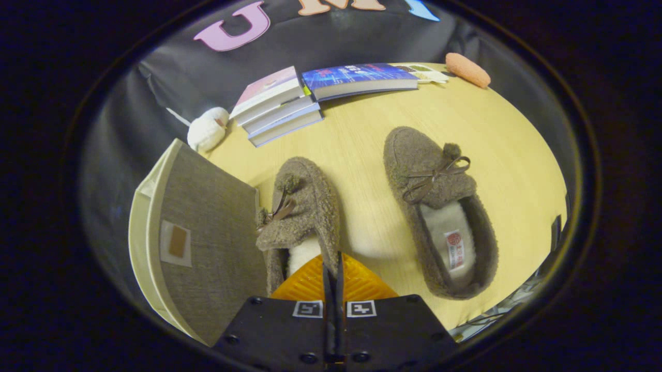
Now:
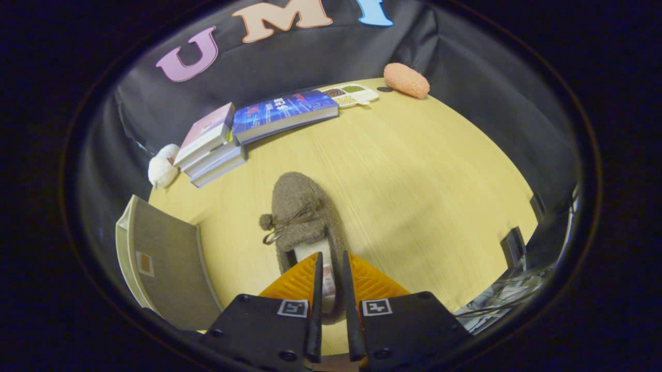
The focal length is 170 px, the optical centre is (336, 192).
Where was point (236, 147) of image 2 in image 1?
[312, 103]
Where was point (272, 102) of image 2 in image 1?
[344, 68]
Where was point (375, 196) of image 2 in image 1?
[473, 166]
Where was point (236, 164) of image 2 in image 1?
[310, 121]
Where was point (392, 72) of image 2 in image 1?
[455, 60]
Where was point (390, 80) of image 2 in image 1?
[455, 67]
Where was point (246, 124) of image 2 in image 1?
[325, 81]
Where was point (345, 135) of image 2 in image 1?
[431, 106]
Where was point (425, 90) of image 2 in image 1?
[487, 81]
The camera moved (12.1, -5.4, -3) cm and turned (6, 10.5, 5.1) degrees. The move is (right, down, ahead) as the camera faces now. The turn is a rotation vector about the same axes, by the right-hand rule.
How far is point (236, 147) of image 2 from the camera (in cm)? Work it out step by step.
In image 1: (312, 103)
Lens distortion: too large to triangulate
Estimated depth ≈ 35.7 cm
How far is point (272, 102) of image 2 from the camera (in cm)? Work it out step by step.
In image 1: (344, 68)
Lens distortion: too large to triangulate
Estimated depth ≈ 44.2 cm
